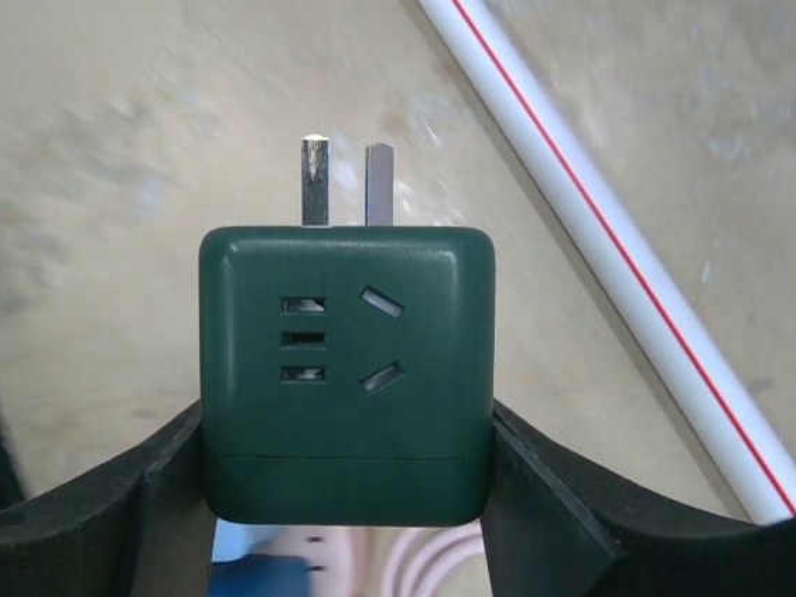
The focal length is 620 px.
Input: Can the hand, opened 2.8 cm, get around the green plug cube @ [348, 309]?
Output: Nope.
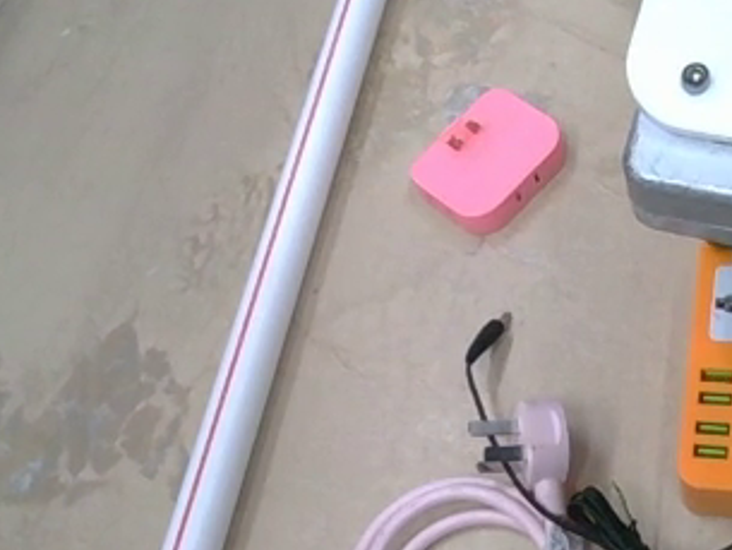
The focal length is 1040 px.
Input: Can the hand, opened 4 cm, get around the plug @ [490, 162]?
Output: Nope.
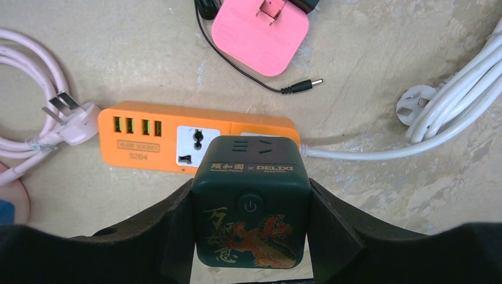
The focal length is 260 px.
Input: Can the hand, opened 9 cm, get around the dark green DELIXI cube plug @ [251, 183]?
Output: Yep.
